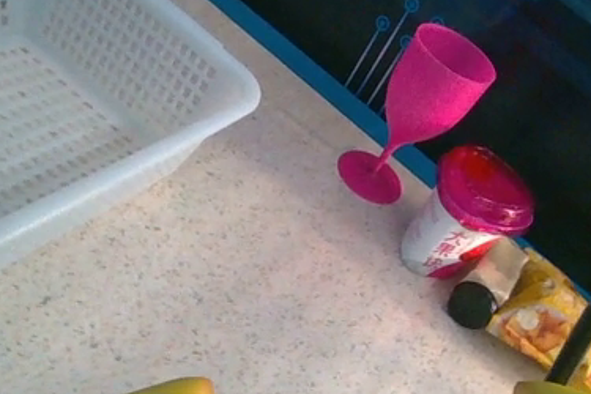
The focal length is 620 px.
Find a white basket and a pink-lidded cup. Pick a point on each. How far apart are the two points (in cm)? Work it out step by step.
White basket: pixel (29, 84), depth ≈ 50.5 cm
Pink-lidded cup: pixel (481, 202), depth ≈ 50.5 cm
Offset across the image ≈ 38.6 cm
Depth offset = 50.5 − 50.5 = 0.0 cm
Total distance = √(offset across the image² + depth offset²) = √(38.6² + 0.0²) = 38.6 cm
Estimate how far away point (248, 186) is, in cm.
55.1
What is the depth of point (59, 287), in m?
0.405
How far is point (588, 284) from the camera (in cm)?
69.2
